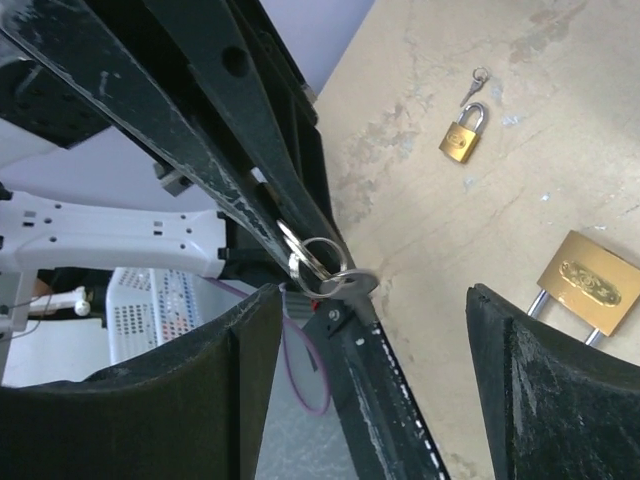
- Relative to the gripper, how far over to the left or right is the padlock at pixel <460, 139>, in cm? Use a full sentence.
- Measured sideways from the fingers, the position of the padlock at pixel <460, 139> is 8.2 cm to the right.
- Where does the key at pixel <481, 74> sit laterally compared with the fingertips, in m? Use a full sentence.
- Laterally, the key at pixel <481, 74> lies away from the gripper tips by 0.105 m to the right.
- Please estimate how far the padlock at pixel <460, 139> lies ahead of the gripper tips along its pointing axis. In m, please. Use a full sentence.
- The forward offset of the padlock at pixel <460, 139> from the gripper's fingertips along the gripper's axis is 0.270 m.
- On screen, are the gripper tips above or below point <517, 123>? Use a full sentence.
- In the 2D image, the gripper tips are below point <517, 123>.
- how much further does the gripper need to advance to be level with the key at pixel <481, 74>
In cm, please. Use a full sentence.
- The approach depth from the fingertips to the key at pixel <481, 74> is about 32.6 cm.
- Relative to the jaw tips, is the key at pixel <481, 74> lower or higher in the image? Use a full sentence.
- The key at pixel <481, 74> is higher in the image.
